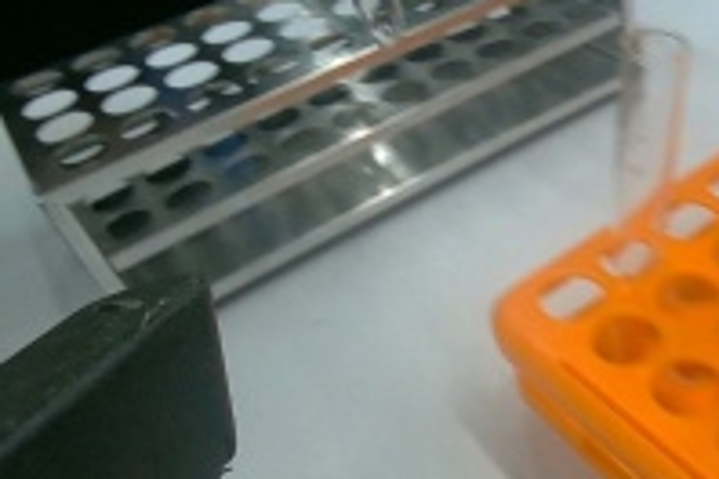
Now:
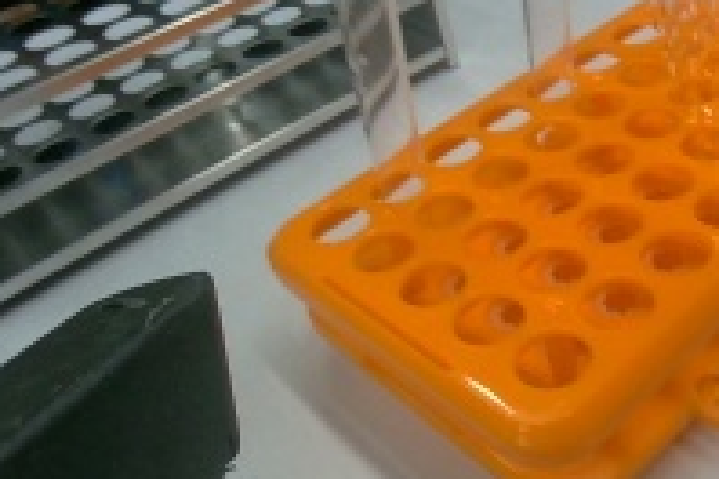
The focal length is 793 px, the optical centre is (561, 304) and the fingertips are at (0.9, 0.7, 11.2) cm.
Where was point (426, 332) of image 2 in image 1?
[691, 448]
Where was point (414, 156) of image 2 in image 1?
[641, 221]
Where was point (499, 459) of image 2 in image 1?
out of view
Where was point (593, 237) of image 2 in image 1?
out of view
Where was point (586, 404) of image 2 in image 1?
out of view
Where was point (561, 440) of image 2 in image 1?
out of view
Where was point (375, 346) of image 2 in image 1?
[622, 448]
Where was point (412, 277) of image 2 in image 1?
[662, 375]
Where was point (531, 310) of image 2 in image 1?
out of view
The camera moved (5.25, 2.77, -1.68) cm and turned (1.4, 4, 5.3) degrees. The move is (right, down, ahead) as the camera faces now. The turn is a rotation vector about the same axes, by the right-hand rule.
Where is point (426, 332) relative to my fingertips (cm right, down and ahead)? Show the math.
Match in image 1: (691, 448)
Lens distortion: small
Without the rotation = (691, 448) rotated by (-1.4, -4, -5.3) degrees = (649, 457)
Shift in x = 649 - 426 = 223 px
Pixels from centre = 649 - 561 = 88 px
Depth = (focal length × move right - pixels from centre × move ahead) / shift = (793 × 5.25 - 88 × (-1.68)) / 223 = (4163.25 - (-147.84)) / 223 = 4311.09 / 223 = 19.3 cm
Right of the camera = (x - centre x) × depth / focal length = (426 - 561) × 19.3 / 793 = -3.3 cm
Down from the camera = (y - centre y) × depth / focal length = (332 - 304) × 19.3 / 793 = 0.7 cm
Offset = (right, down, depth) - fingertips = (-3.3, 0.7, 19.3) - (0.9, 0.7, 11.2) = (-4.2, 0.0, 8.1) cm
If I closed now, would that point be between the fingertips? no
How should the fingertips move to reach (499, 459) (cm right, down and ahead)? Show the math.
Match in image 1: out of view, so can't triangulate
Estimated depth ≈ 19.8 cm
Right of the camera = (x - centre x) × depth / focal length = (499 - 561) × 19.8 / 793 = -1.5 cm
Down from the camera = (y - centre y) × depth / focal length = (459 - 304) × 19.8 / 793 = 3.9 cm
Offset = (right, down, depth) - fingertips = (-1.5, 3.9, 19.8) - (0.9, 0.7, 11.2) = (-2.4, 3.2, 8.6) cm
If I closed now, would that point be between the fingertips? no
